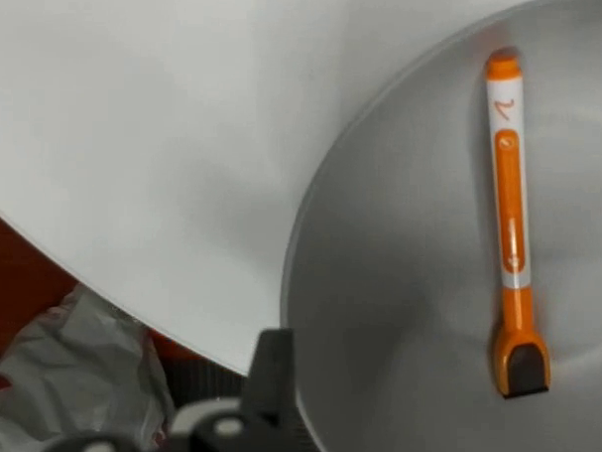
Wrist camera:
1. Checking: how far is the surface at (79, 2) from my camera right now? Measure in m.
Roughly 0.242 m from the viewpoint.
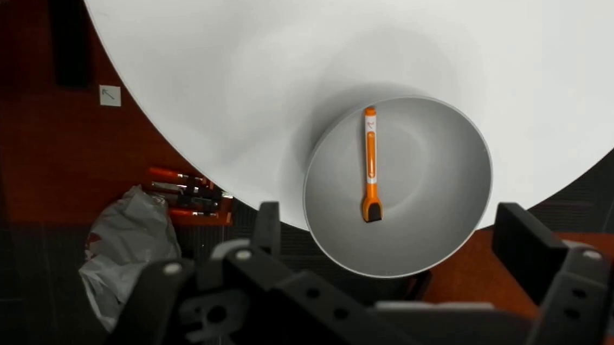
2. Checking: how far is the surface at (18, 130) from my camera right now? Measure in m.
Roughly 1.065 m from the viewpoint.
